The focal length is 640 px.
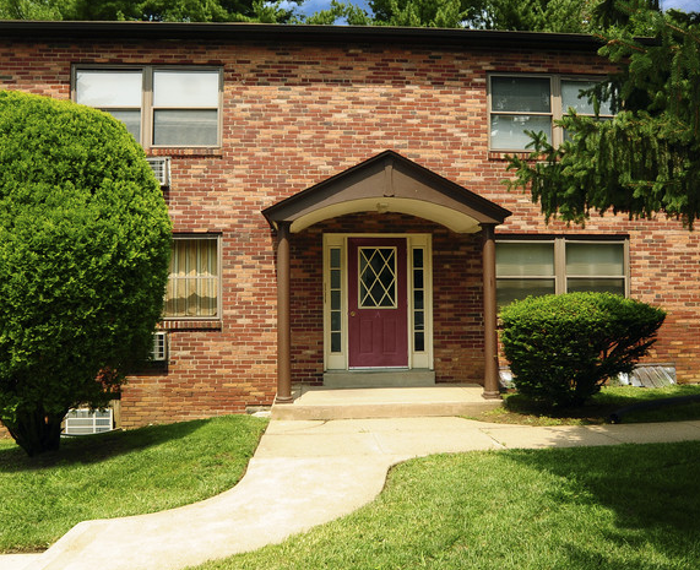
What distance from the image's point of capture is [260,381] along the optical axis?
10.3m

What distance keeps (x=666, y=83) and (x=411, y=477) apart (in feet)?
12.1

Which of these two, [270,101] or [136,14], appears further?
[136,14]

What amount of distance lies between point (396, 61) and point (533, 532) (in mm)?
8440

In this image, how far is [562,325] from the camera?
8045mm

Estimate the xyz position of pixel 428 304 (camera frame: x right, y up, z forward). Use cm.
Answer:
(132, -32, 1066)

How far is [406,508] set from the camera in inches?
187

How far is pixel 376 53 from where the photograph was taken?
419 inches

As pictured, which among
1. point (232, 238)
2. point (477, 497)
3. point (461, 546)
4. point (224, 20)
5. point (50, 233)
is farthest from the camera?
point (224, 20)

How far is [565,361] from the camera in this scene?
817 centimetres

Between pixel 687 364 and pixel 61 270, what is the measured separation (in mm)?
9832

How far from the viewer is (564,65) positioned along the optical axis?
1091cm

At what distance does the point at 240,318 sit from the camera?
10.3 metres

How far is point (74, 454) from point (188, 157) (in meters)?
5.10

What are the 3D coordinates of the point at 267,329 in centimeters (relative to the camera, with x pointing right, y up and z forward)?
(-131, -70, 1033)

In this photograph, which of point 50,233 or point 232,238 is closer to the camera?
point 50,233

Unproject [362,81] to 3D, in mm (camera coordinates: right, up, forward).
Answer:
(210, 3403, 10594)

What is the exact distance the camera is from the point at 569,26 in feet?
63.6

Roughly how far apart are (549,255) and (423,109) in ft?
10.9

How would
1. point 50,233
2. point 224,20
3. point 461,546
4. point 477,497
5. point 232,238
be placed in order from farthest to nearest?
point 224,20
point 232,238
point 50,233
point 477,497
point 461,546

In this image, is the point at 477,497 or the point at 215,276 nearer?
the point at 477,497

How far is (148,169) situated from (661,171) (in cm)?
548

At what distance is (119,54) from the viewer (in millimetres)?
10488
